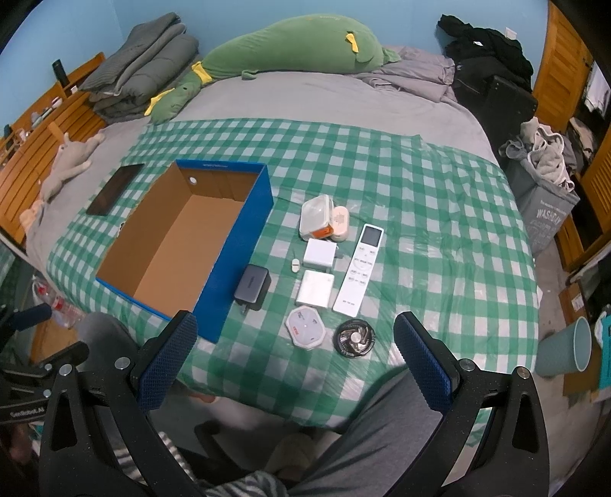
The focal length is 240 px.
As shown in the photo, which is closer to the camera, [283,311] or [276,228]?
[283,311]

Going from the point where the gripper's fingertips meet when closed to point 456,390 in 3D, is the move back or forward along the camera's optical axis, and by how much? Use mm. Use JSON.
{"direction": "back", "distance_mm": 73}

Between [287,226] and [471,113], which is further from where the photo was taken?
[471,113]

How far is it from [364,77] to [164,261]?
3.165ft

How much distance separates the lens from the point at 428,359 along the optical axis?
0.241 ft

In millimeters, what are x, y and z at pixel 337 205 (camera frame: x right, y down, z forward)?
(76, -89, 449)

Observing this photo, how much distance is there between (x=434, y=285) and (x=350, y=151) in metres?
0.367

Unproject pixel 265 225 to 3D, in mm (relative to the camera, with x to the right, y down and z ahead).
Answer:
(-64, -49, 445)

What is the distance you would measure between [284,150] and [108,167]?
0.717m

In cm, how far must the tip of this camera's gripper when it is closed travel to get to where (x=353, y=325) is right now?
21.2

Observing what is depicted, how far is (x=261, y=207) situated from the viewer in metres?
0.414

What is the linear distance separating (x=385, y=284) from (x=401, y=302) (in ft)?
0.131

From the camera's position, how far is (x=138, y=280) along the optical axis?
0.388 m

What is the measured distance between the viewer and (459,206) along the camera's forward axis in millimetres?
421

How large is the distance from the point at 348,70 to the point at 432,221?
78.1cm

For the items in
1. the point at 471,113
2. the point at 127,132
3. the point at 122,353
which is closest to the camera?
the point at 122,353

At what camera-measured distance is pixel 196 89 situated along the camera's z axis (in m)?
0.802

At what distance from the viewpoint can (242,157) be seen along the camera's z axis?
1.827 ft

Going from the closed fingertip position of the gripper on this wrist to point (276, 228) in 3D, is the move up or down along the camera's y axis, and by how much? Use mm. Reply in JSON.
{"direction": "up", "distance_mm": 78}

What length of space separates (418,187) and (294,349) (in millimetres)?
414

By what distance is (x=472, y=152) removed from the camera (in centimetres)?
50.9

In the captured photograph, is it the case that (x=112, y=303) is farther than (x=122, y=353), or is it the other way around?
(x=112, y=303)

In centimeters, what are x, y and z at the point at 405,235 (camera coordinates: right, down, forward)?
(19.5, -2.9, 40.0)

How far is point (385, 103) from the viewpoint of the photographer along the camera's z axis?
0.649m

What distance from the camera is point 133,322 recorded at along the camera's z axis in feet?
1.156

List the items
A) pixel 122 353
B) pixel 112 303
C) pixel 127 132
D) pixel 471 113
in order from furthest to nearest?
pixel 127 132
pixel 471 113
pixel 112 303
pixel 122 353

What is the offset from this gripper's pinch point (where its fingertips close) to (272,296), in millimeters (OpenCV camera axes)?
(-42, 36, 243)
